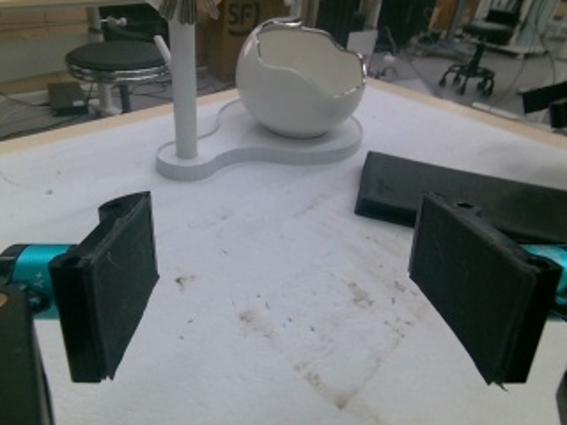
[request] Which has the lower depth value, the spot at pixel (x=396, y=317) or the spot at pixel (x=566, y=298)?
[reply] The closer one is the spot at pixel (x=566, y=298).
[request] Which has the lower depth value, the spot at pixel (x=256, y=351) or the spot at pixel (x=57, y=108)?
[reply] The closer one is the spot at pixel (x=256, y=351).
[request] Which has the lower depth value, the spot at pixel (x=489, y=200) or the spot at pixel (x=20, y=239)?
[reply] The closer one is the spot at pixel (x=20, y=239).
[request] In the actual world, the spot at pixel (x=489, y=200) is how far from the spot at pixel (x=396, y=317), in cm?
[reply] About 15.8 cm, straight-line.
[request] camera to the spot at pixel (x=550, y=199) distance pls
Measure in cm.
[reply] Maybe 35.0 cm.
[request] How far does the spot at pixel (x=256, y=351) sit from the spot at pixel (x=20, y=239), in cm?
[reply] Around 18.5 cm.
